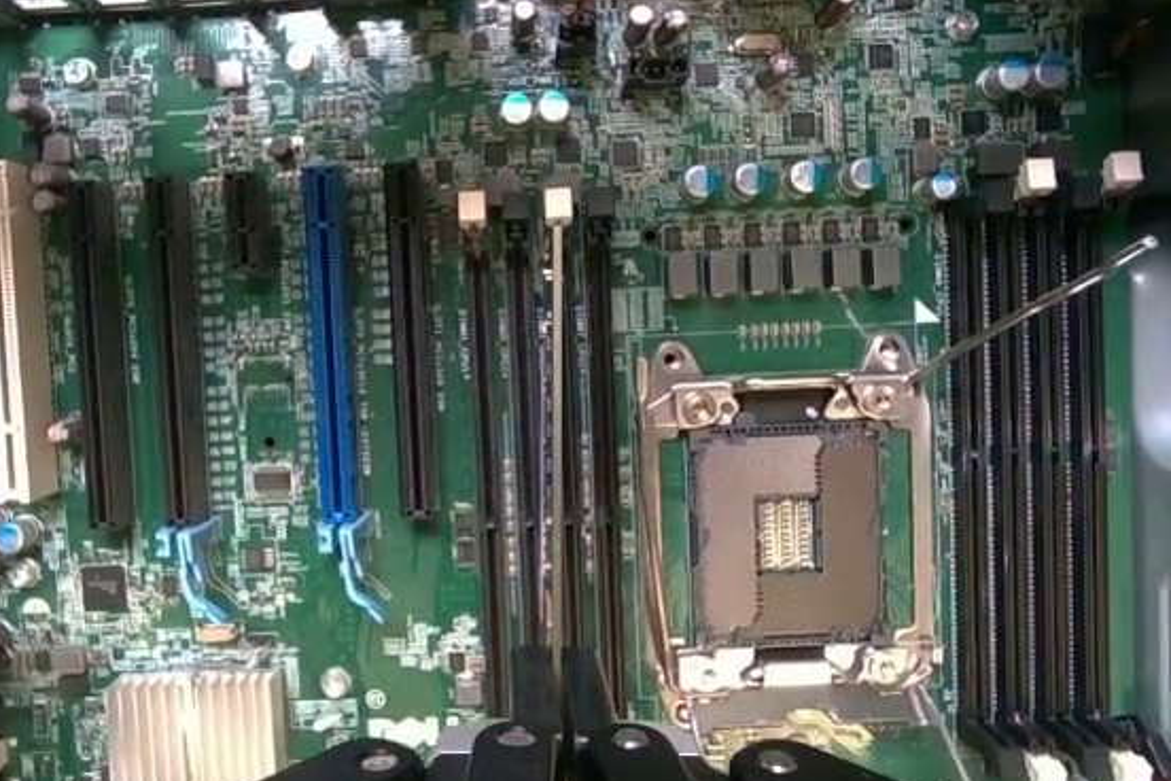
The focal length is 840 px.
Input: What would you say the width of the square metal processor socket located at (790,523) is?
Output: ~4.8 centimeters
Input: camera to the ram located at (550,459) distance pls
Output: ~21.8 centimeters
